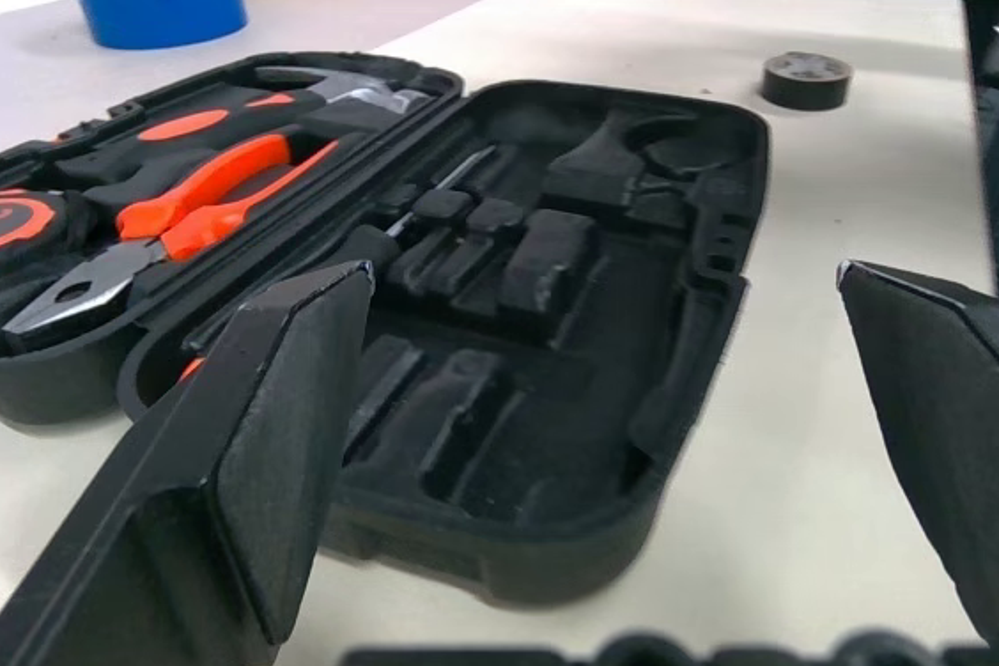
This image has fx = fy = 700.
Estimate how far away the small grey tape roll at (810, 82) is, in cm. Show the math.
True span ~ 4.6 cm
Edge pixels: (765, 78), (849, 86)
Span in the image = sqrt((849 - 765)**2 + (86 - 78)**2) = 84 px
Depth = focal length * true span / span in the image = 700 * 4.6 / 84 = 38.3 cm
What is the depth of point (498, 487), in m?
0.162
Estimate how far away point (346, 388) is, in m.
0.090
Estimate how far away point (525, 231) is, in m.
0.237
